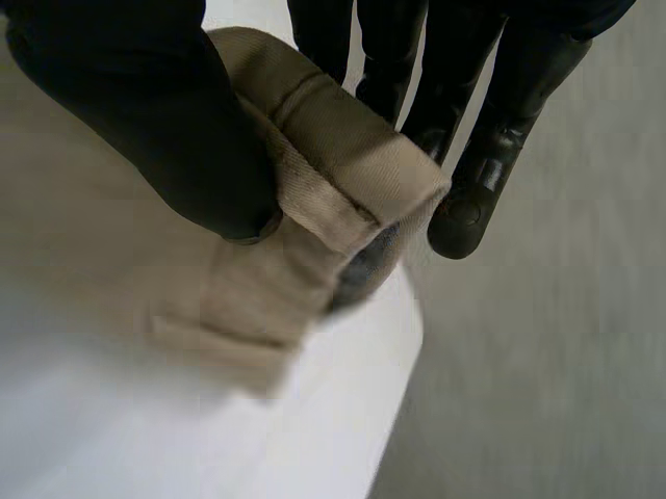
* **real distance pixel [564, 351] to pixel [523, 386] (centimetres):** 9.1
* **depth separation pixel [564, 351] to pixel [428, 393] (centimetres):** 11.2
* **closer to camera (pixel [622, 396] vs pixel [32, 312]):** pixel [32, 312]
